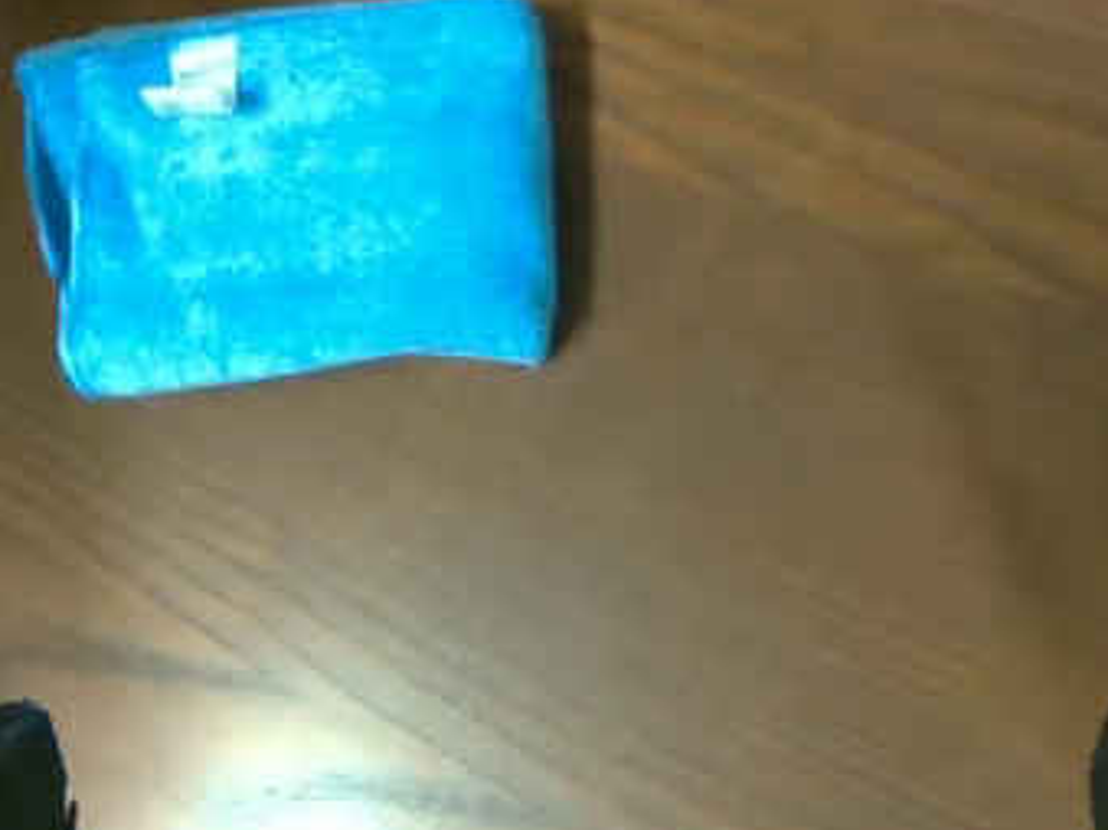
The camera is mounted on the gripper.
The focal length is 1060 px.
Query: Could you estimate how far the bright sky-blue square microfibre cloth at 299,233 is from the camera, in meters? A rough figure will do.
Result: Roughly 0.30 meters.
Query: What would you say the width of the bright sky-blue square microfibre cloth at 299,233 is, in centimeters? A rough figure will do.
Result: I'd estimate 10 centimeters.
